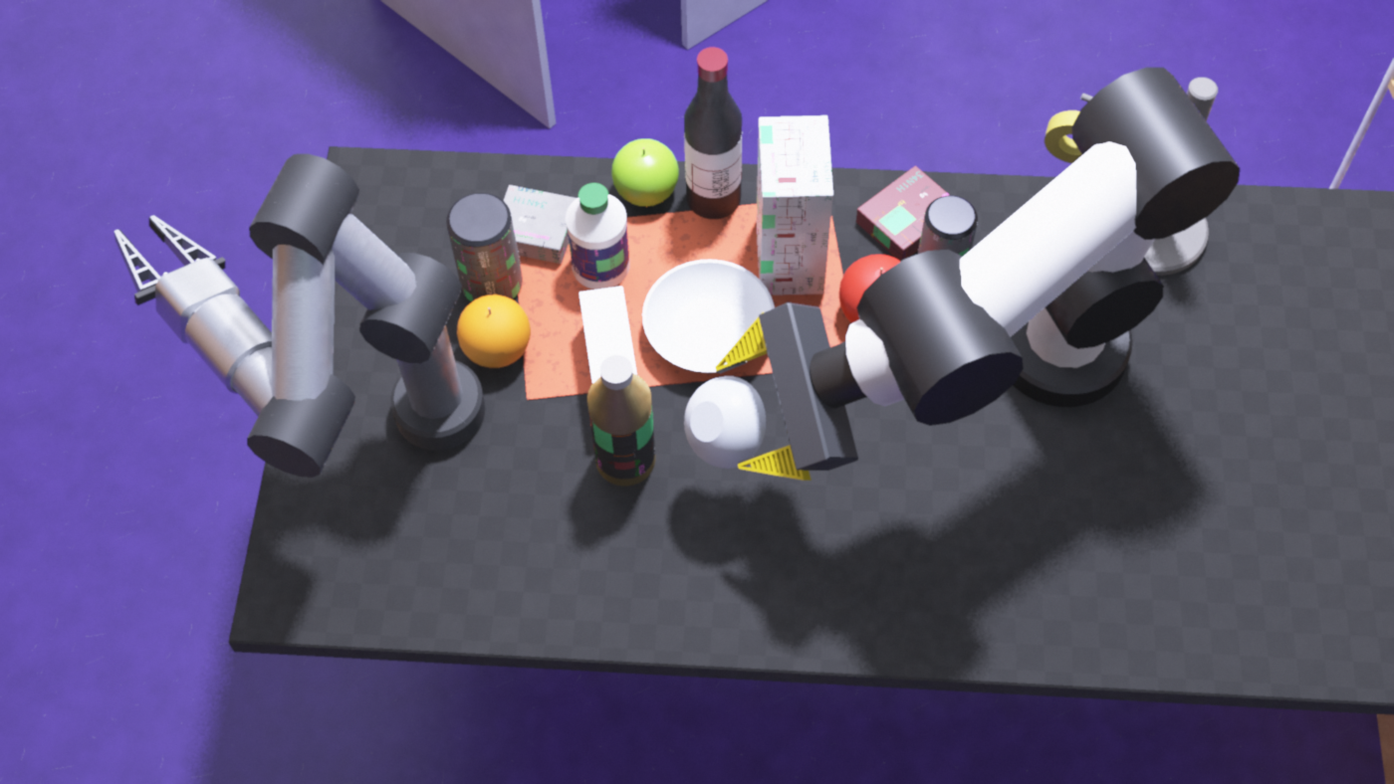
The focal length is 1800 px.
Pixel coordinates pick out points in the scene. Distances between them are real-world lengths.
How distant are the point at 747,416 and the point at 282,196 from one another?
1.516 ft

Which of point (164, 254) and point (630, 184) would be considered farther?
point (164, 254)

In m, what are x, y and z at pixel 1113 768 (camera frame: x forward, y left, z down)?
(2.308, -0.534, 0.483)

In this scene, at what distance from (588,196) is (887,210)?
333 mm

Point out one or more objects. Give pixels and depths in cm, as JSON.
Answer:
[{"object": "can", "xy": [484, 247], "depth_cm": 180.2}, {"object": "bottle", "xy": [713, 141], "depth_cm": 183.6}]

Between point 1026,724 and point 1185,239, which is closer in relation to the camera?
point 1185,239

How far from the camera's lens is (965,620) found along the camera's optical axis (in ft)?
5.655

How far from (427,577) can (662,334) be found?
35.1cm

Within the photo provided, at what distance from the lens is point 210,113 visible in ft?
9.358

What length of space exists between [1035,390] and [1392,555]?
378mm

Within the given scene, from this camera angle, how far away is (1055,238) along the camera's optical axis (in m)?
1.538

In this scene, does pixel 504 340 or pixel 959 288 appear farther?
pixel 504 340

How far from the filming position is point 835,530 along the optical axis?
1772 millimetres

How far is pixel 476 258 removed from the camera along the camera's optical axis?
181.8cm

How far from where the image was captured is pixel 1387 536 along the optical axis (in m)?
1.761

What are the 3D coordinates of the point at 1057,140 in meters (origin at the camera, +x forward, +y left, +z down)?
(1.859, -0.373, -0.260)

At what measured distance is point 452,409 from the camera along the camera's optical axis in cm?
179.9

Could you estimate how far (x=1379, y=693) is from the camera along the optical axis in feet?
5.517
